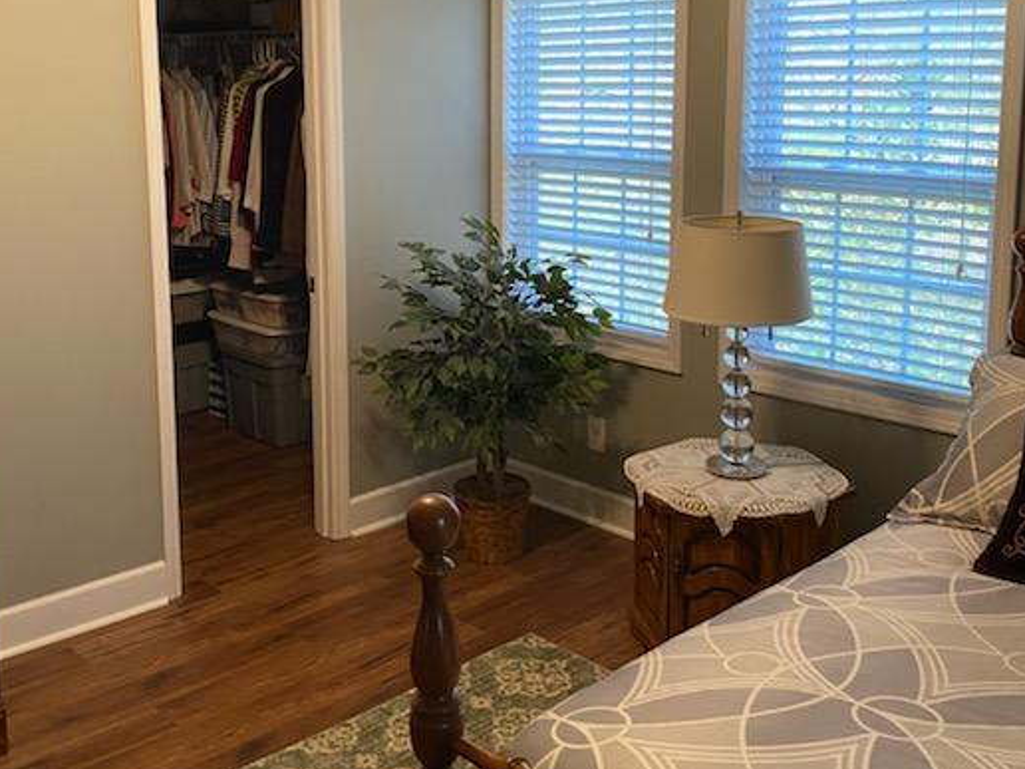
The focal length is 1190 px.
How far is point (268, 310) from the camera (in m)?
5.29
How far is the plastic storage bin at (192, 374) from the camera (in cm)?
579.3
